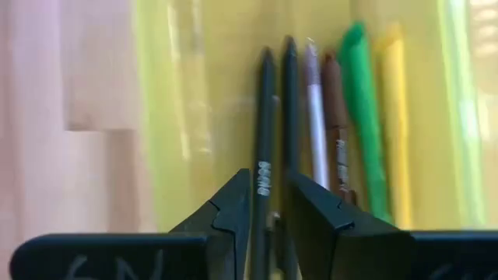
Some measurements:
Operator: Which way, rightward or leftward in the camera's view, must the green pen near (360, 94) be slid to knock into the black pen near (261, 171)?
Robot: Leftward
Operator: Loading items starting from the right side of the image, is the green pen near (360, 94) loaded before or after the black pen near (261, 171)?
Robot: Before
